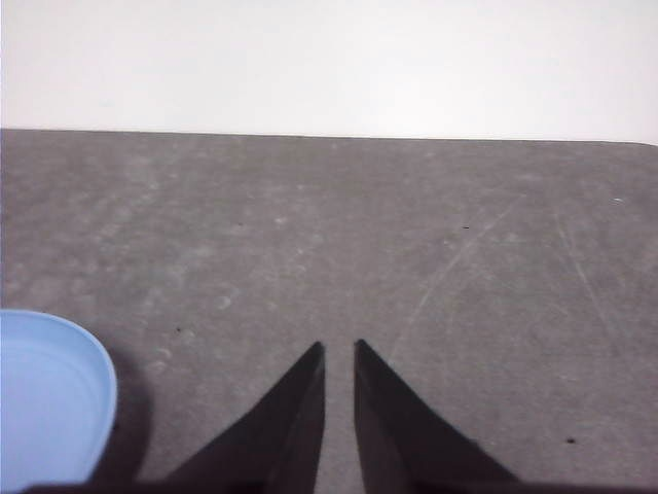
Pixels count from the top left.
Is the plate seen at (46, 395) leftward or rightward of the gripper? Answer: left
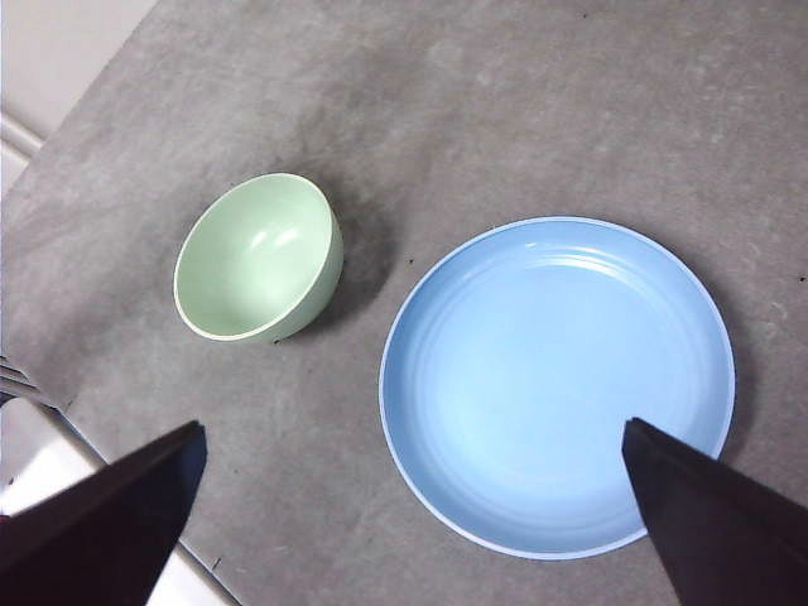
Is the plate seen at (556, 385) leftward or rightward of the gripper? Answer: right
